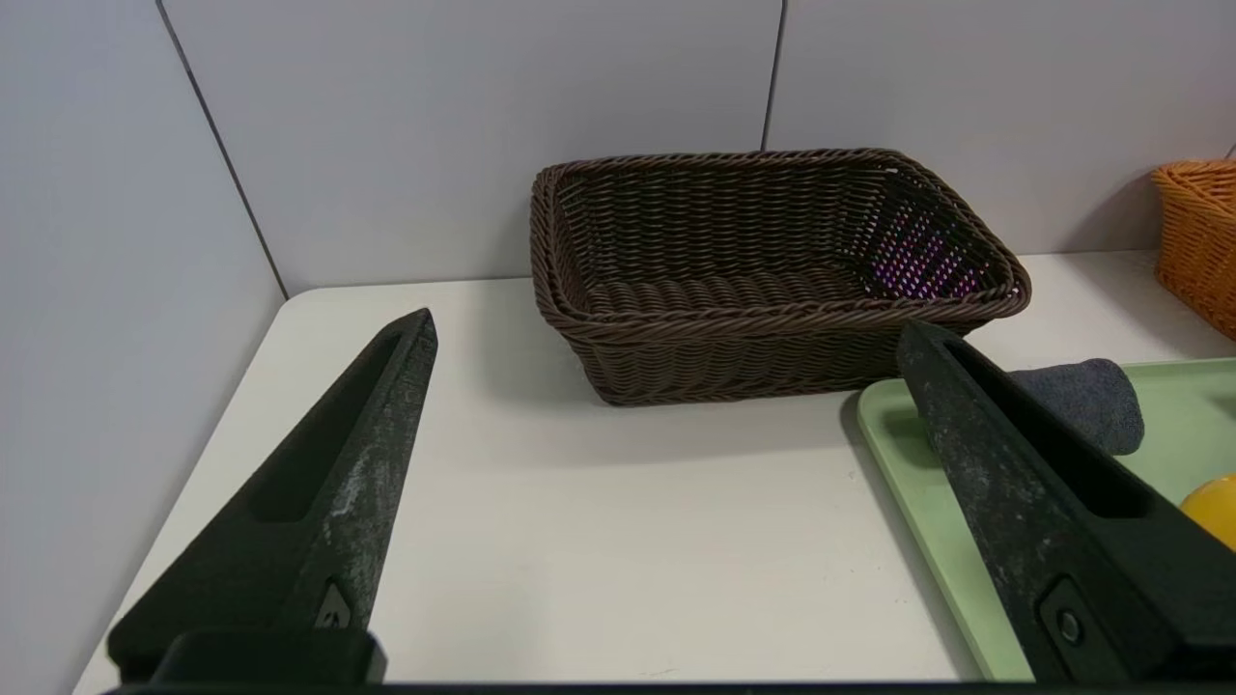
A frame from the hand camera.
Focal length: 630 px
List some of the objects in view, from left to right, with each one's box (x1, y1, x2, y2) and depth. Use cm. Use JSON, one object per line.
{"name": "dark brown wicker basket", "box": [531, 149, 1030, 405], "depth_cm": 52.1}
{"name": "green tray", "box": [858, 358, 1236, 681], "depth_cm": 41.8}
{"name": "dark gray rolled cloth", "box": [1010, 359, 1144, 455], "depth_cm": 36.5}
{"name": "orange wicker basket", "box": [1152, 160, 1236, 340], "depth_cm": 49.1}
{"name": "yellow round object", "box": [1181, 476, 1236, 550], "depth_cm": 24.0}

